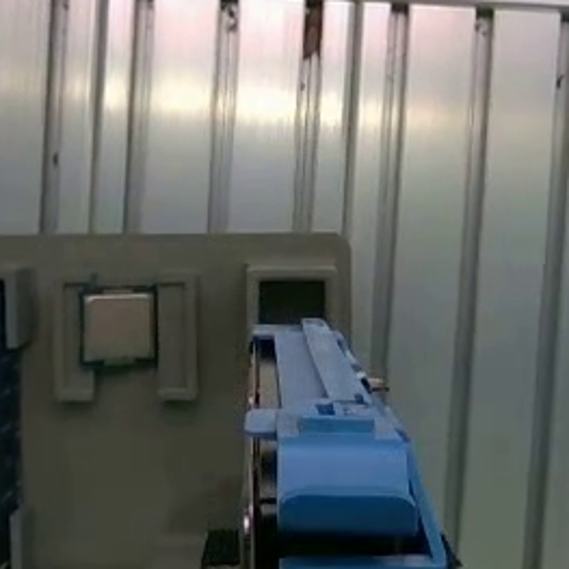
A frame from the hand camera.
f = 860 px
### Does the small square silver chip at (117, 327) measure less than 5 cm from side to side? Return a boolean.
true

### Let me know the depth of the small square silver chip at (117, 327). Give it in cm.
Close to 39 cm.

